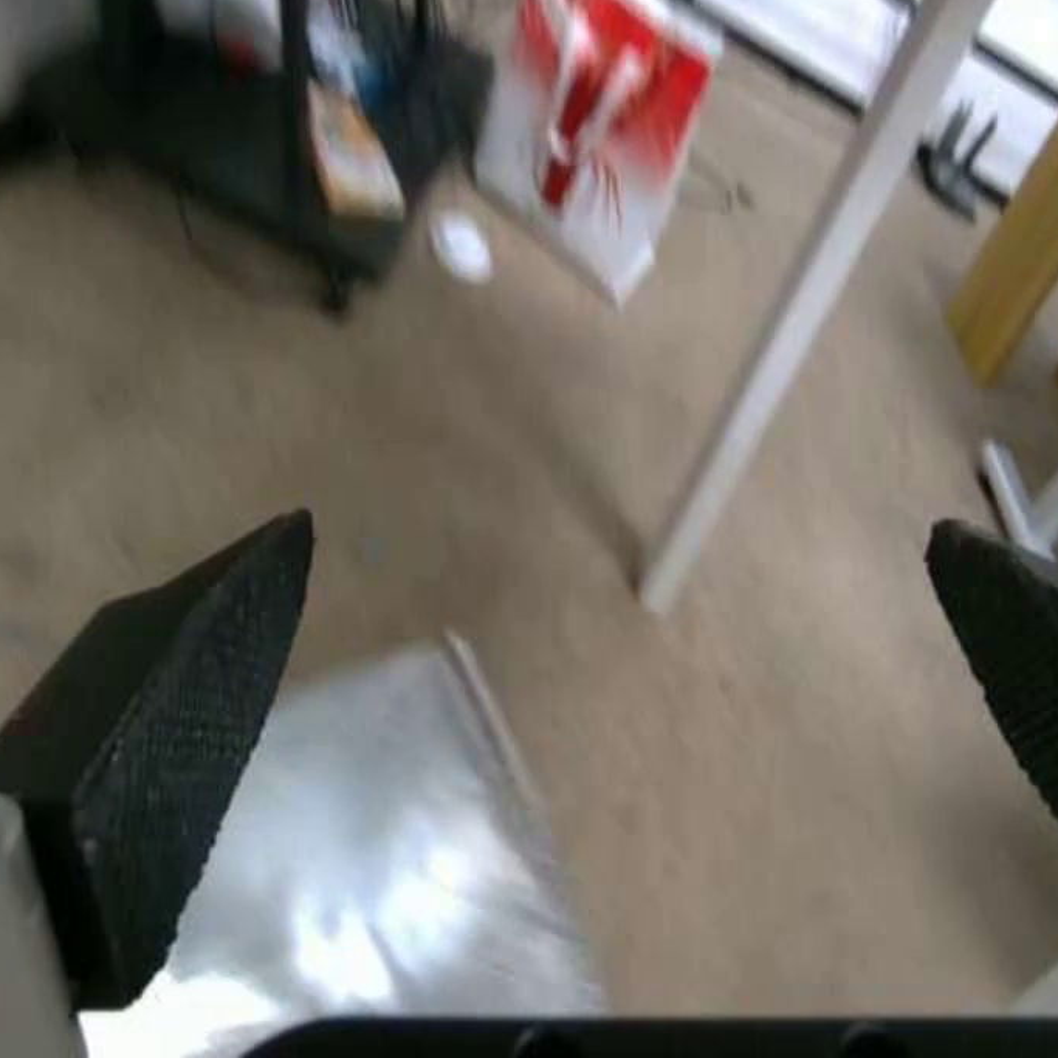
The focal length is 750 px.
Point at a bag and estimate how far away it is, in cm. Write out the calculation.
Location: (606, 64)
Opposite edges: (495, 84), (688, 150)
Size in pixels = √((688 − 495)² + (150 − 84)²) = 204 px
True size ≈ 30.5 cm
Depth = focal length × true size / size in pixels = 750 × 30.5 / 204 = 112.1 cm
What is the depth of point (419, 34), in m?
1.23
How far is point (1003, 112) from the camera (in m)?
2.45
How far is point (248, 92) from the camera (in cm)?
95.7
